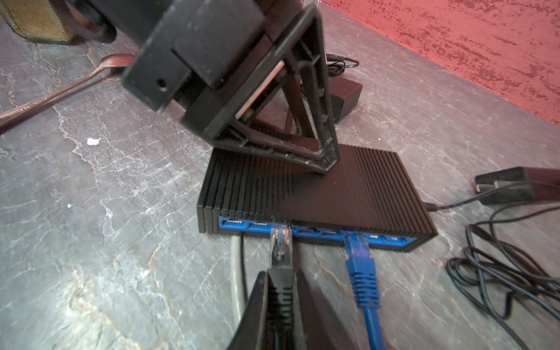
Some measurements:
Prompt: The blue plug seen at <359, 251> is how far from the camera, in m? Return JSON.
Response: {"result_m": 0.110}

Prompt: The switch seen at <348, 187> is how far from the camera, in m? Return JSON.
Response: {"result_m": 0.127}

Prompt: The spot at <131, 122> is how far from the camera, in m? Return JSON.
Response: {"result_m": 0.168}

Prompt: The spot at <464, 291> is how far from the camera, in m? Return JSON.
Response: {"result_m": 0.126}

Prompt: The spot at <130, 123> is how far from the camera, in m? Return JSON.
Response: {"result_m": 0.167}

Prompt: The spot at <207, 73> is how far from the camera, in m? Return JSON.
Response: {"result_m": 0.063}

